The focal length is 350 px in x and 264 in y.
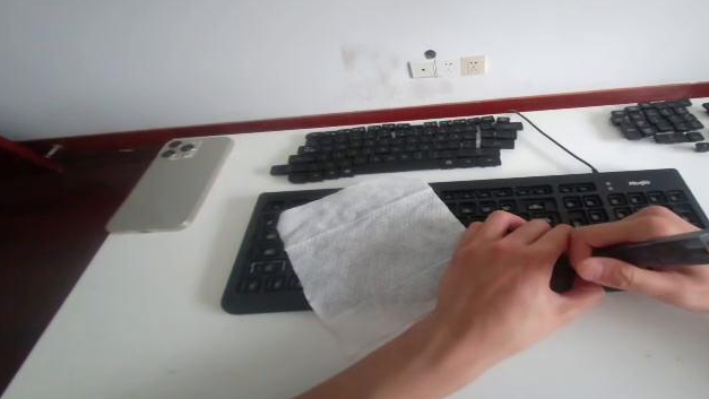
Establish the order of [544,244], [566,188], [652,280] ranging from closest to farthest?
[652,280], [544,244], [566,188]

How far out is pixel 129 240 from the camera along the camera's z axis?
16.99 inches

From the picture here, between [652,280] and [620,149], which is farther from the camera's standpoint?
[620,149]

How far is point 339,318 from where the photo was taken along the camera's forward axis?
0.305 metres

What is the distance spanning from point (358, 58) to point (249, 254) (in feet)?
3.500

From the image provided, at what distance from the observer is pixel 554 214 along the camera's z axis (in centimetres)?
29.2

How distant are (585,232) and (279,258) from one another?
264 millimetres

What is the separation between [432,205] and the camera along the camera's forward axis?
1.089ft

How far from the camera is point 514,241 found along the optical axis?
0.774 ft

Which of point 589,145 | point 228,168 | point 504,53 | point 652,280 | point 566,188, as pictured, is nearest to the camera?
point 652,280

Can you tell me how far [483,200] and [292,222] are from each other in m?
0.184

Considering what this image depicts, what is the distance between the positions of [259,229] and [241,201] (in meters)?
0.066

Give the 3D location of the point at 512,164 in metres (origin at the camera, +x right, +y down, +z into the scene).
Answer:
(0.167, -0.049, 0.346)

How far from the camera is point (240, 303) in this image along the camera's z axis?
1.112 feet

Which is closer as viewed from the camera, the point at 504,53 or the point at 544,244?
the point at 544,244

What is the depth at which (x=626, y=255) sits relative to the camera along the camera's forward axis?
184 millimetres

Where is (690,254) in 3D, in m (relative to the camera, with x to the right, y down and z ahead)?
(0.160, 0.038, 0.134)

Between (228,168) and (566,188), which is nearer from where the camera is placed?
(566,188)

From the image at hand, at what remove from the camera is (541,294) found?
0.698 ft

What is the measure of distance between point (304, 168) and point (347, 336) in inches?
9.09

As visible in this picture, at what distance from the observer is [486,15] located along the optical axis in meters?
0.966

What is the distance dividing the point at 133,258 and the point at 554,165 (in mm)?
427

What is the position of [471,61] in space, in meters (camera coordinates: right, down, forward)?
(0.384, -0.619, 1.088)
